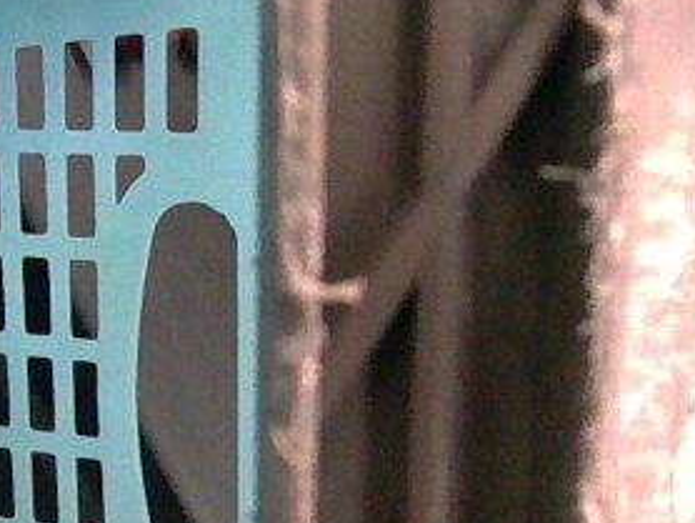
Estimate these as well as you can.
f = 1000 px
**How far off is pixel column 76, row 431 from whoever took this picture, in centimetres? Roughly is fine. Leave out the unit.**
28

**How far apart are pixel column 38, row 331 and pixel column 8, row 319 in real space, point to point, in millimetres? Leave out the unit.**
10

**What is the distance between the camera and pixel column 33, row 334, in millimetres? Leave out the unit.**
281

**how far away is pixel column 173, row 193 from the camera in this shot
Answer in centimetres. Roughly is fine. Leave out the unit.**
26

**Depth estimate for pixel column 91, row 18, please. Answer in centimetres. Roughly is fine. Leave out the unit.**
26

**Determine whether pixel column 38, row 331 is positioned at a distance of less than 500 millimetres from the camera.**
yep

